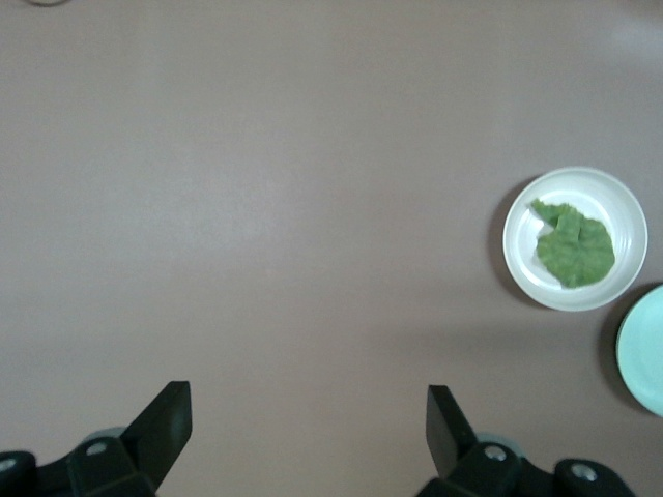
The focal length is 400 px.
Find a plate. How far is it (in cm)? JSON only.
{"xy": [595, 192], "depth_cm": 55.6}
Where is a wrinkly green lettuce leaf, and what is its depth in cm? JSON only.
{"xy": [576, 253], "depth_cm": 55.7}
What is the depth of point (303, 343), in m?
0.589
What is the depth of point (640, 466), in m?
0.581
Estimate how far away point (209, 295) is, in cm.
59.1
